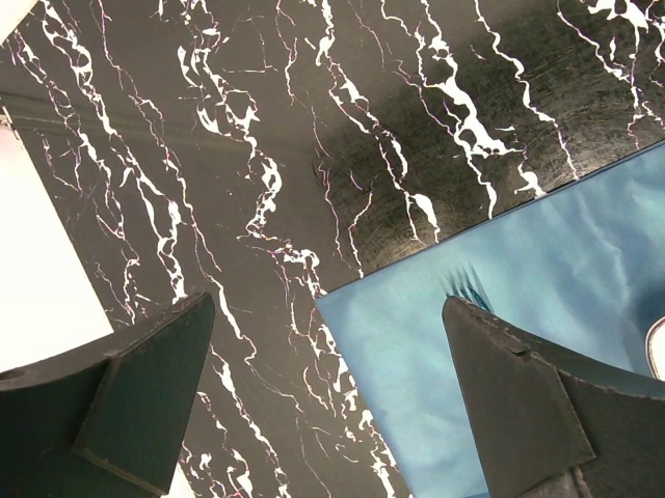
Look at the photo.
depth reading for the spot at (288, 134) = 0.316 m
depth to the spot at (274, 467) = 0.379 m
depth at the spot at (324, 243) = 0.321 m
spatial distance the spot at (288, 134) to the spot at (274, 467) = 0.302 m
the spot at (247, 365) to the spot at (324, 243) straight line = 0.140 m
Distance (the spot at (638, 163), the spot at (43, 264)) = 0.548 m
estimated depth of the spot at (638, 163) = 0.238 m
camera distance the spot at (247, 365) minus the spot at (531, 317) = 0.094 m
